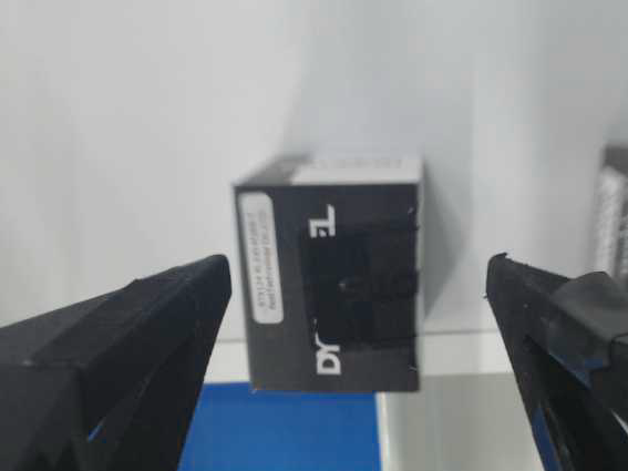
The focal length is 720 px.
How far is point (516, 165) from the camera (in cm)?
23.1
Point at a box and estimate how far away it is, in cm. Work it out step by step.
Location: (328, 223)
Edge pixels: (242, 274), (418, 274)
Size in pixels = 418 - 242 = 176 px
Physical size ≈ 4.7 cm
Distance from the camera = focal length * physical size / size in pixels = 720 * 4.7 / 176 = 19.2 cm
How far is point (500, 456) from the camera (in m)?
0.336
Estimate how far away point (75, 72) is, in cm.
23.6
